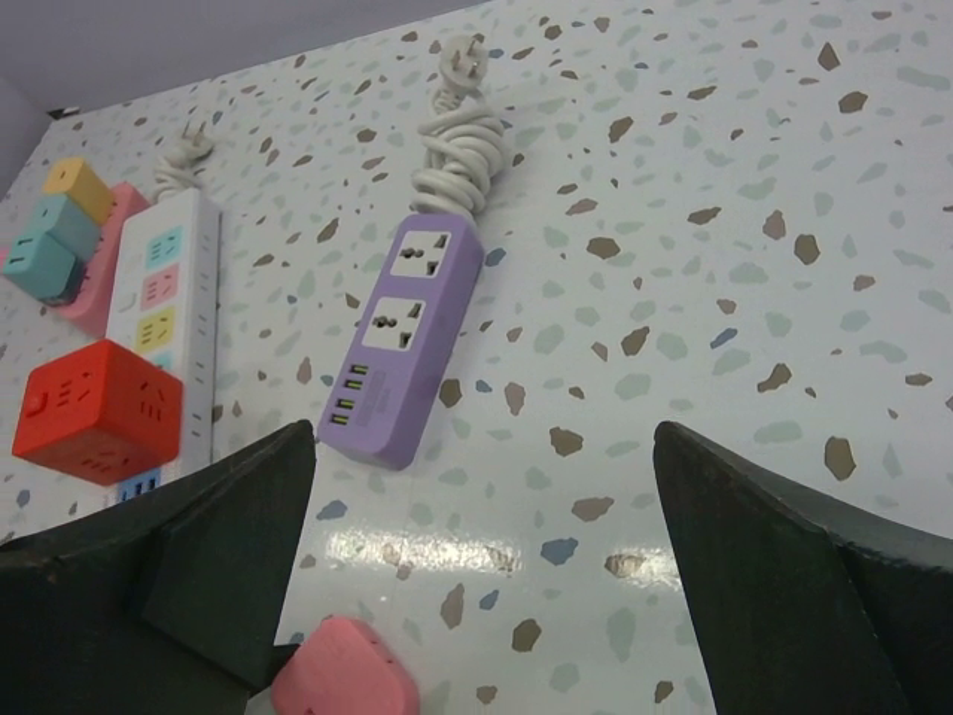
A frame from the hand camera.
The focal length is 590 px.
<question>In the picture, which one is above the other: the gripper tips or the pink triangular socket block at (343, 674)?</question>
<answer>In the picture, the gripper tips are above the pink triangular socket block at (343, 674).</answer>
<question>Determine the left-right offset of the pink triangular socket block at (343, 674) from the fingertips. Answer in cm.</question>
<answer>Probably 6.7 cm to the left.</answer>
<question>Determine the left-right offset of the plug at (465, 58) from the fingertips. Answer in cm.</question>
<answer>Probably 1.5 cm to the left.</answer>
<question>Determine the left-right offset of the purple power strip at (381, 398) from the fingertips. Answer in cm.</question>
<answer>Probably 5.8 cm to the left.</answer>
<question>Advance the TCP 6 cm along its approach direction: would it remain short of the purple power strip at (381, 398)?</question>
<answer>Yes</answer>
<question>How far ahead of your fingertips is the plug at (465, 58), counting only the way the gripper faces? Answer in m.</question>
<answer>Approximately 0.325 m.</answer>
